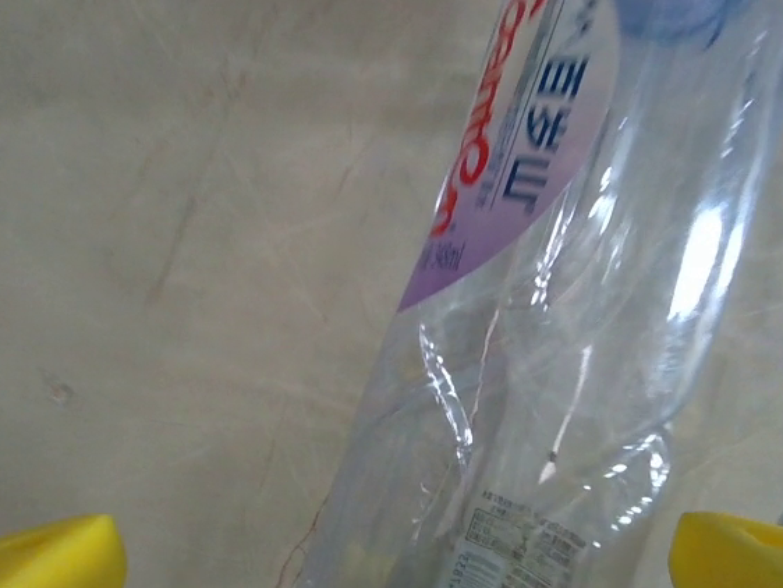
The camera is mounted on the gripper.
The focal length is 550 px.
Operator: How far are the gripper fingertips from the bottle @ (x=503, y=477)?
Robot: Around 0.9 inches to the bottle @ (x=503, y=477).
